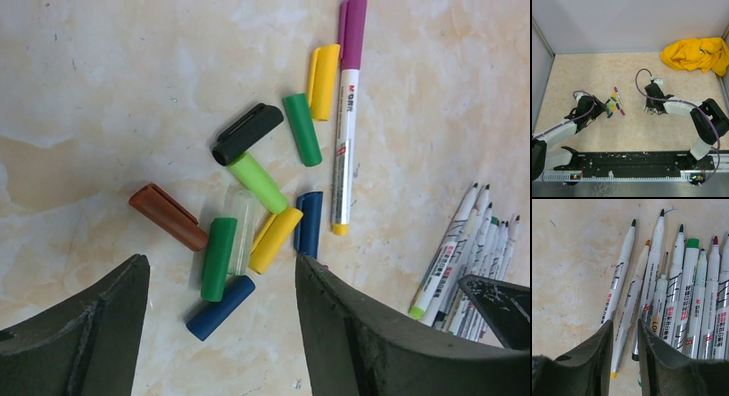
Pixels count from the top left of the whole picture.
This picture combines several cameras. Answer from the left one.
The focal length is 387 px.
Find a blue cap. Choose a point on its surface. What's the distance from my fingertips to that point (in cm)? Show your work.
Where the fingertips would meet: pixel (220, 263), depth: about 14.9 cm
Blue cap: pixel (221, 307), depth: about 19.6 cm
Forward = object depth - fingertip depth = 19.6 - 14.9 = 4.7 cm
Right of the fingertips: about 0.1 cm
Down from the fingertips: about 2.8 cm
Total distance = sqrt(forward^2 + right^2 + down^2) = sqrt(4.7^2 + 0.1^2 + 2.8^2) = 5.5 cm
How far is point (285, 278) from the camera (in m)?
0.231
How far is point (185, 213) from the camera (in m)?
0.181
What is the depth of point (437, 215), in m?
0.319
